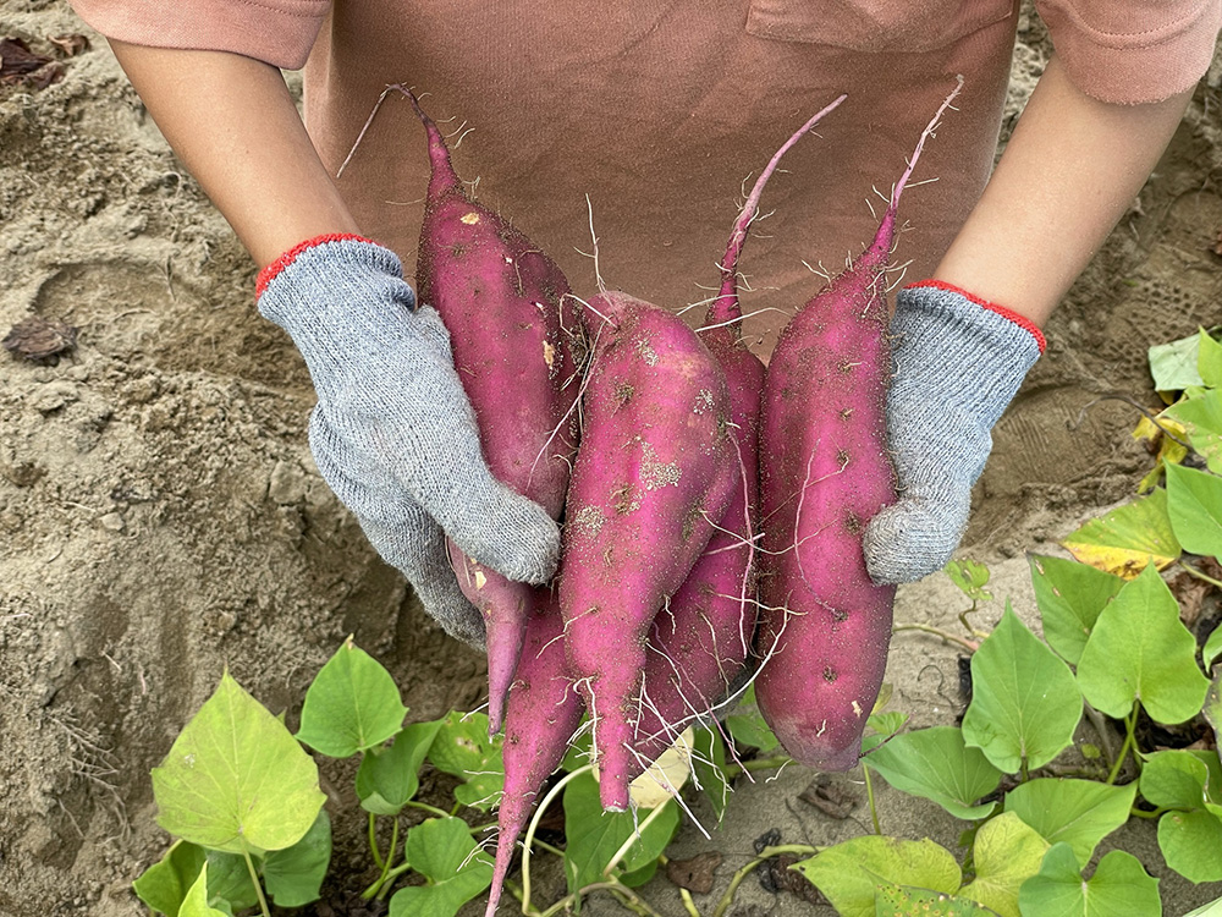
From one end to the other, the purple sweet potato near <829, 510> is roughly 32.9 centimetres.
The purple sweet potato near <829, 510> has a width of 6.1 centimetres.
